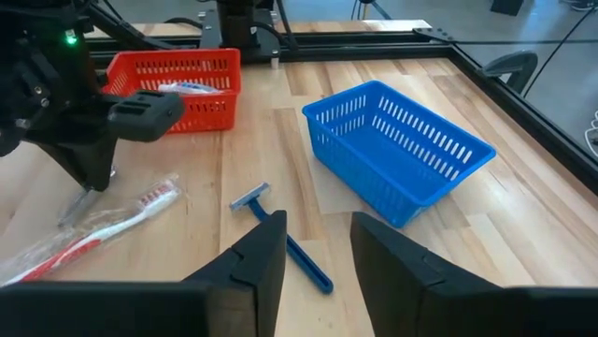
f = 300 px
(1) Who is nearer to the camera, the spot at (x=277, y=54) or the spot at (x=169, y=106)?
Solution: the spot at (x=169, y=106)
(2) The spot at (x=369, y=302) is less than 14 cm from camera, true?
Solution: yes
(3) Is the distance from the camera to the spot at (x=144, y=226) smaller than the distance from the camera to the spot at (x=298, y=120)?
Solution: yes
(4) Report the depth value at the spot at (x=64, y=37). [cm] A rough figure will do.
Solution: about 20 cm
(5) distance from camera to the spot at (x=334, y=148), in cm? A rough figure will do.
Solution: about 29 cm
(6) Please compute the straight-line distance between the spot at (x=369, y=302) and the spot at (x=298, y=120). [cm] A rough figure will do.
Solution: about 32 cm
